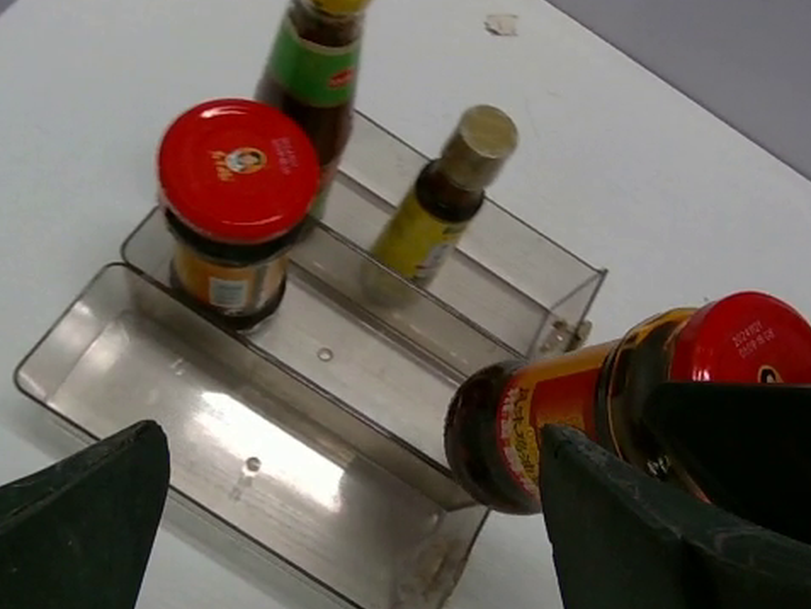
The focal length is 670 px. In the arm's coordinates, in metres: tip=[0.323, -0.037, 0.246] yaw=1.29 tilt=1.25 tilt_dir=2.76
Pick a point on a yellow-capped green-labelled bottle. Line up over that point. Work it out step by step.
Yellow-capped green-labelled bottle: pixel (310, 75)
Going straight down, the gripper lands at: (238, 533)
Offset right in the picture ≈ 0.001 m
Offset up in the picture ≈ 0.179 m
Picture right, in the arm's axes = (cos(yaw), sin(yaw)) = (cos(1.29), sin(1.29)) = (0.277, 0.961)
Picture up, in the arm's axes = (-sin(yaw), cos(yaw)) = (-0.961, 0.277)
Move = offset right · picture right + offset up · picture up = 0.001 · (0.277, 0.961) + 0.179 · (-0.961, 0.277) = (-0.172, 0.051) m
New position = tip + move = (0.323, -0.037) + (-0.172, 0.051) = (0.151, 0.014) m
Length of the move = √((-0.172)² + 0.051²) = 0.179 m
Lined up before the move (within 0.02 m)? 0.179 ≥ 0.02, so no
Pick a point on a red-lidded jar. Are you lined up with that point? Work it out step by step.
Red-lidded jar: pixel (238, 167)
Going straight down, the gripper lands at: (238, 533)
Offset right in the picture ≈ -0.024 m
Offset up in the picture ≈ 0.134 m
Picture right, in the arm's axes = (cos(yaw), sin(yaw)) = (cos(1.29), sin(1.29)) = (0.277, 0.961)
Picture up, in the arm's axes = (-sin(yaw), cos(yaw)) = (-0.961, 0.277)
Move = offset right · picture right + offset up · picture up = -0.024 · (0.277, 0.961) + 0.134 · (-0.961, 0.277) = (-0.135, 0.014) m
New position = tip + move = (0.323, -0.037) + (-0.135, 0.014) = (0.188, -0.023) m
Length of the move = √((-0.135)² + 0.014²) = 0.136 m
Lined up (within 0.02 m)? 0.136 ≥ 0.02, so no
